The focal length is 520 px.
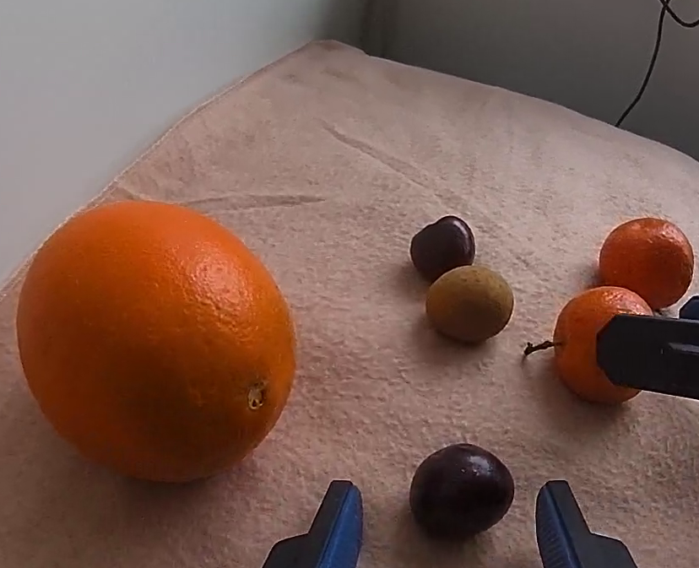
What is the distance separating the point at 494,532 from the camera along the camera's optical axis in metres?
0.114

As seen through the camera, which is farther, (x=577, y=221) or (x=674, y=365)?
(x=577, y=221)

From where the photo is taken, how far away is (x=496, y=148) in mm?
269

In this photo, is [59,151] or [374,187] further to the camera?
[374,187]

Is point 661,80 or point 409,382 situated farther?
point 661,80

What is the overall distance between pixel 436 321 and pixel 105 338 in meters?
0.102

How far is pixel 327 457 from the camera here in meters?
0.129

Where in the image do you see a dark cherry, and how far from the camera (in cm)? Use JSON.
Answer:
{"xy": [462, 490], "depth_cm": 10.7}

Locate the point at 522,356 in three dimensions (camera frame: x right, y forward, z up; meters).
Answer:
(0.056, 0.160, -0.023)

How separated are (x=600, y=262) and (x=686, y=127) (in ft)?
1.127

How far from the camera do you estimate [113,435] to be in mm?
93

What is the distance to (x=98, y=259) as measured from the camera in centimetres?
9.6

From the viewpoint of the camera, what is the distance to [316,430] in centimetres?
13.5

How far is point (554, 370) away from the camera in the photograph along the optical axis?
0.157 meters

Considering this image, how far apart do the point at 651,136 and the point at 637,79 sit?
0.199ft

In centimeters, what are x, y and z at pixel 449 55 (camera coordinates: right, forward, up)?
(8.8, 46.9, 22.7)

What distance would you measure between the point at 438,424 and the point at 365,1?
0.440 meters

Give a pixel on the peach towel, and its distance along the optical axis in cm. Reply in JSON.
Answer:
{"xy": [544, 155], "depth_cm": 27.0}

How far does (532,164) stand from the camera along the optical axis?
260 mm

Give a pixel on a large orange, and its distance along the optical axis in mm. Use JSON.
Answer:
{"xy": [155, 341], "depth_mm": 92}
